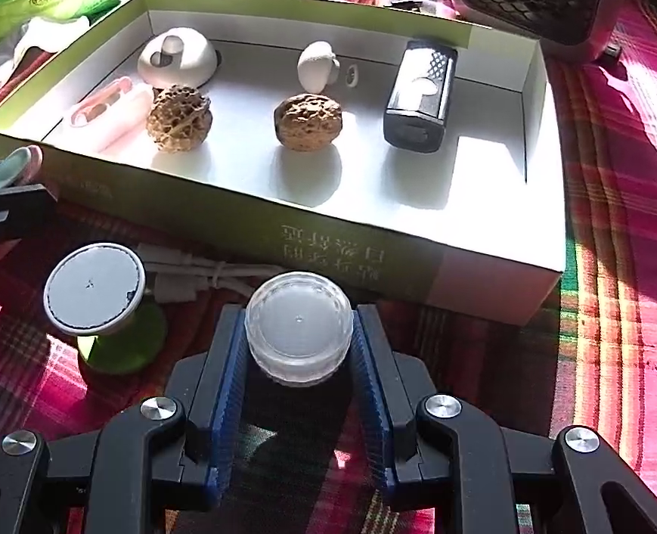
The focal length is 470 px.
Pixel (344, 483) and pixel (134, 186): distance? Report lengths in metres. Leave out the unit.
0.121
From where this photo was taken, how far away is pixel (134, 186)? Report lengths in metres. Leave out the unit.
0.154
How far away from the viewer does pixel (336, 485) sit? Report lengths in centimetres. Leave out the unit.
12.8
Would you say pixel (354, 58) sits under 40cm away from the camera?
yes
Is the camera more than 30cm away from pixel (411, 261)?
no
